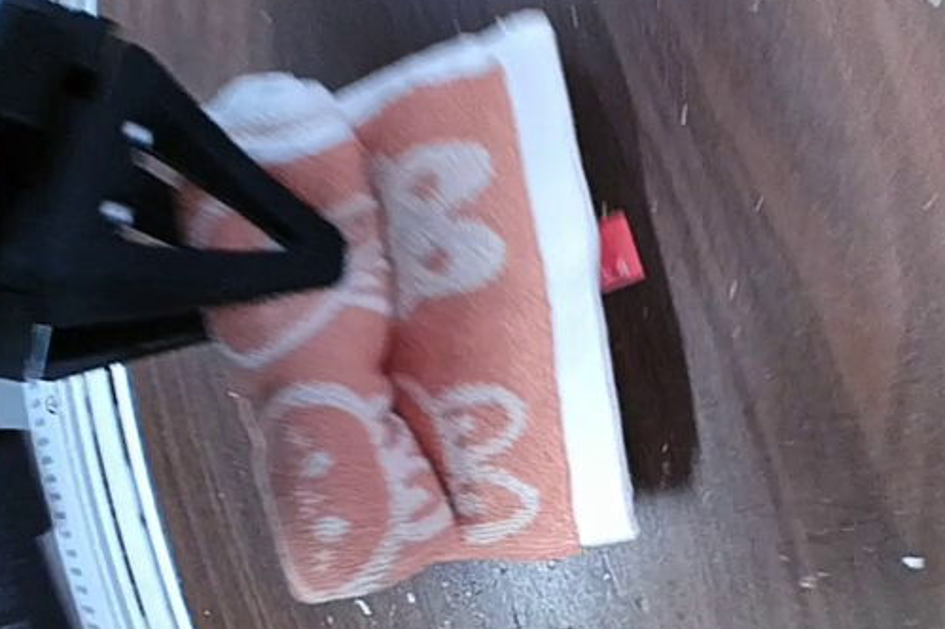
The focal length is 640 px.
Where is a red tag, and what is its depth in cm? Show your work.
Position in the image: (622, 269)
Endpoints: (603, 220), (624, 285)
Apparent size = sqrt((624 - 603)^2 + (285 - 220)^2) = 68 px
Physical size: about 1.6 cm
Distance = focal length * physical size / apparent size = 640 * 1.6 / 68 = 15.1 cm
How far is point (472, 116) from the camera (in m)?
0.146
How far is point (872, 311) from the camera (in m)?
0.121
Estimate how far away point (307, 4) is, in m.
0.195
